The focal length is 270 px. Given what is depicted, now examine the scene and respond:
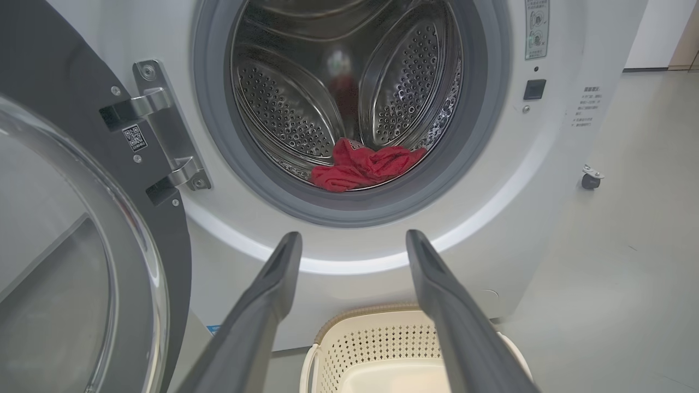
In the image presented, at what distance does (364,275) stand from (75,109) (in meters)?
0.343

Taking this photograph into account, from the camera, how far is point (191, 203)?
0.311 metres

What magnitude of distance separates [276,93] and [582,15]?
48.4 centimetres

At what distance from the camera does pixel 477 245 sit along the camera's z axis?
0.373 metres

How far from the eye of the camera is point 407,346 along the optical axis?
444 millimetres

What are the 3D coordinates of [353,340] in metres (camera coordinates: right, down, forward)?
(0.008, 0.244, 0.431)

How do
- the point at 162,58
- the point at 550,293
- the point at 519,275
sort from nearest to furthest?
1. the point at 162,58
2. the point at 519,275
3. the point at 550,293

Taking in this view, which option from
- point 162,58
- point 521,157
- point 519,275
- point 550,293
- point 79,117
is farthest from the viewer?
point 550,293

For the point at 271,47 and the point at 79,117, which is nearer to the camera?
the point at 79,117

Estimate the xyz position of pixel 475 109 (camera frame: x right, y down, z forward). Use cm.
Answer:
(13.9, -8.6, 29.4)

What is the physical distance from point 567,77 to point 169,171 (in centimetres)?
40.5

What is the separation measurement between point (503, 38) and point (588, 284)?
61.3 centimetres

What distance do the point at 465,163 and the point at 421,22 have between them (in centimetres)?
33.3

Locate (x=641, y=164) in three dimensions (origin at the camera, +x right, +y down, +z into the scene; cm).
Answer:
(113.7, -9.2, 99.4)

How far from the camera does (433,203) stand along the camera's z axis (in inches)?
13.84

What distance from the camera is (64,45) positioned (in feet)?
0.532

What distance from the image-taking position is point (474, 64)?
0.277 meters

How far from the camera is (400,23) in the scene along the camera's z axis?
1.621 feet

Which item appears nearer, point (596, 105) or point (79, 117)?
point (79, 117)

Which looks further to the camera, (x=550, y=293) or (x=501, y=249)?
(x=550, y=293)

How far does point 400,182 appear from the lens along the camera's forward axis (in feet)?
1.214

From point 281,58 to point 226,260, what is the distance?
0.396m

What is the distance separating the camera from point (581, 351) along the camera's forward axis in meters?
0.457
